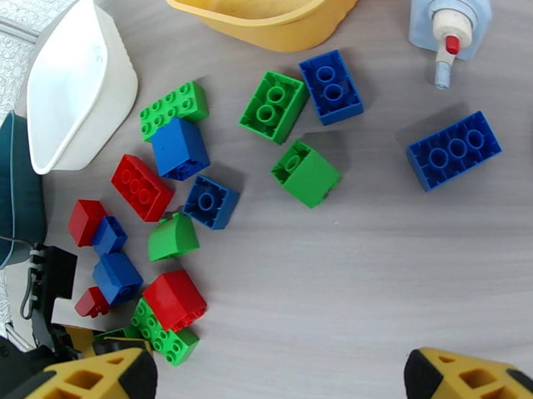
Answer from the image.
Horizontally in the image, the loose legos is, relative to the white bottle, to the left.
toward the white bottle, the camera-relative depth direction for the loose legos: closer
Vertical direction in the photo, the white bottle to the loose legos: down.
